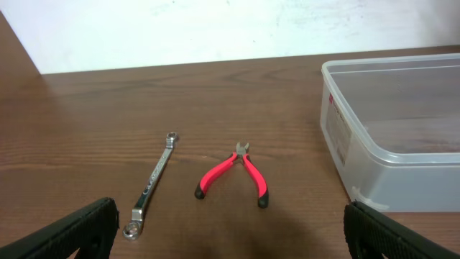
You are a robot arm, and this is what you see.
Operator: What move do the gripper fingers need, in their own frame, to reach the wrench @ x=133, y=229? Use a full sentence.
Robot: From the current fingertip position, the wrench is reached by moving 0.107 m to the left, 0.138 m down and 0.110 m forward.
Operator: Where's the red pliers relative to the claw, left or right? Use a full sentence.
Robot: Aligning the TCP with the red pliers requires a shift to the left.
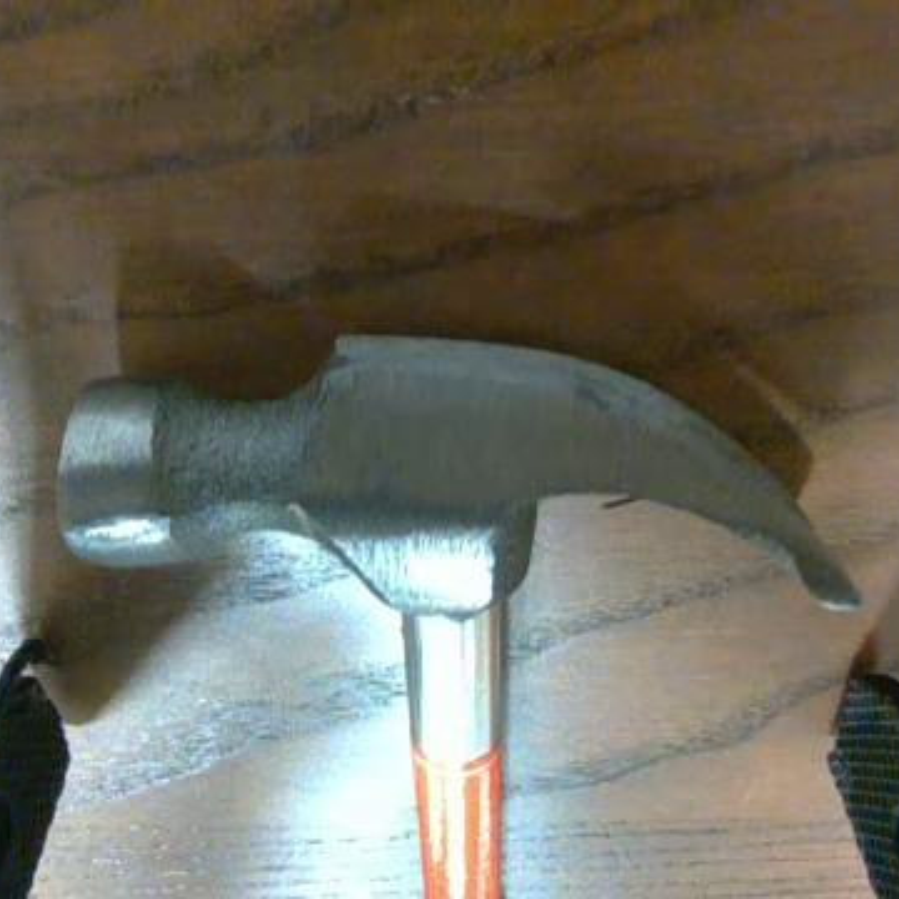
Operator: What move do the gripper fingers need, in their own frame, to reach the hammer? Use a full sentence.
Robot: From the current fingertip position, the hammer is reached by moving 0.003 m to the left, 0.043 m up and 0.013 m back.
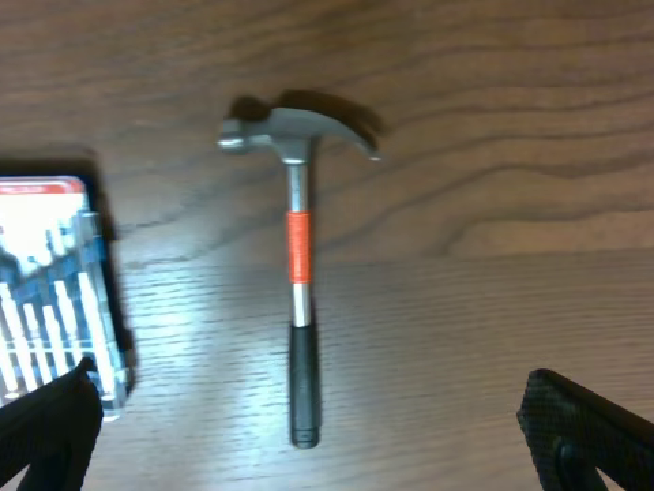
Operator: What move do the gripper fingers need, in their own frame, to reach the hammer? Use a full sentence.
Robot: From the current fingertip position, the hammer is reached by moving 0.008 m to the left, 0.036 m up and 0.114 m forward.
